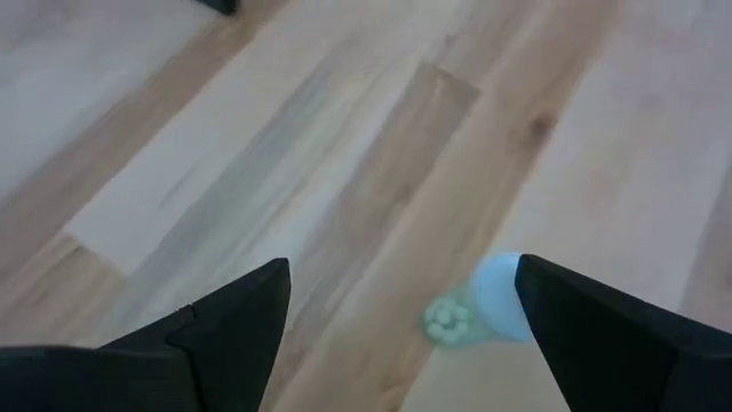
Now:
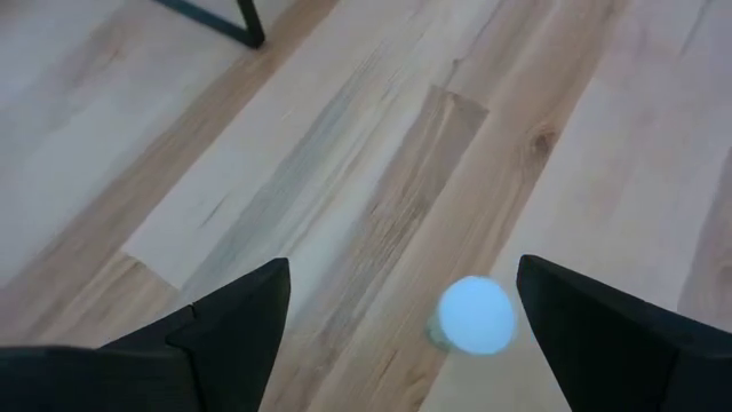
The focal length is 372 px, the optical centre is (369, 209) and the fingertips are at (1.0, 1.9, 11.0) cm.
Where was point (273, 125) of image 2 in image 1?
[246, 97]
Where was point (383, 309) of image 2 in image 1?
[359, 303]
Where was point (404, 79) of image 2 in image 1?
[392, 54]
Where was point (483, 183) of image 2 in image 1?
[473, 168]
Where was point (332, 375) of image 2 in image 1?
[301, 373]
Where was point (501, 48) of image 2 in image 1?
[498, 25]
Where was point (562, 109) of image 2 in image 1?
[561, 93]
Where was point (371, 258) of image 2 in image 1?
[347, 246]
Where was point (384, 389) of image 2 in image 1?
[360, 389]
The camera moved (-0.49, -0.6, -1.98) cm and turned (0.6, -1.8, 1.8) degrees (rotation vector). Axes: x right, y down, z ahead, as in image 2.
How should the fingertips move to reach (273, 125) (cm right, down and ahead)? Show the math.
In image 1: (246, 97)
Lens distortion: small
Corrected for the turn = (246, 97) rotated by (-0.6, 1.8, -1.8) degrees = (256, 106)
Parallax in y = 106 - 125 = -19 px
Pixels from centre = 106 - 209 = -103 px
Depth = (focal length * move down - pixels from centre * move ahead) / parallax = (372 * (-0.6) - (-103) * (-1.98)) / (-19) = (-223.2 - 203.94) / (-19) = -427.14 / (-19) = 22.5 cm
Right of the camera = (x - centre x) * depth / focal length = (273 - 369) * 22.5 / 372 = -5.8 cm
Down from the camera = (y - centre y) * depth / focal length = (125 - 209) * 22.5 / 372 = -5.1 cm
From the fingertips = (right, down, depth) - fingertips = (-5.8, -5.1, 22.5) - (1.0, 1.9, 11.0) = (-6.8, -7.0, 11.5) cm
Between the fingers? no
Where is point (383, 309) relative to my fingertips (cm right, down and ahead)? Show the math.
In image 1: (359, 303)
Lens distortion: small
Corrected for the turn = (359, 303) rotated by (-0.6, 1.8, -1.8) degrees = (374, 307)
Parallax in x = 374 - 383 = -9 px, too small to triangulate
Depth ~ 18.8 cm
Right of the camera = (x - centre x) * depth / focal length = (383 - 369) * 18.8 / 372 = 0.7 cm
Down from the camera = (y - centre y) * depth / focal length = (309 - 209) * 18.8 / 372 = 5.1 cm
From the fingertips = (right, down, depth) - fingertips = (0.7, 5.1, 18.8) - (1.0, 1.9, 11.0) = (-0.3, 3.2, 7.8) cm
Between the fingers? no
